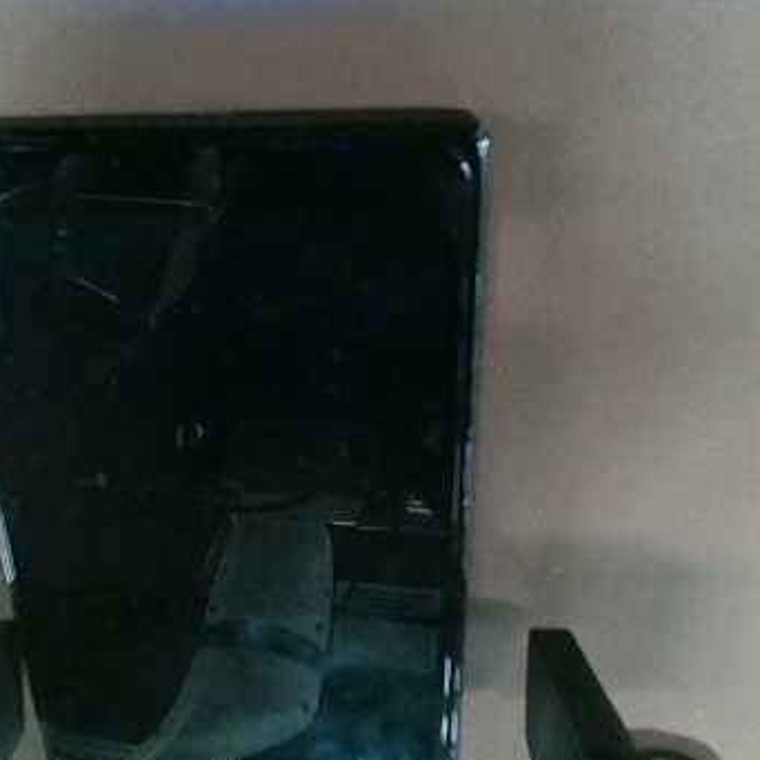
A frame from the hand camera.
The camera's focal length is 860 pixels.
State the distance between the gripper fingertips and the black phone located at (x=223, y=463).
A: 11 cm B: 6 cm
B

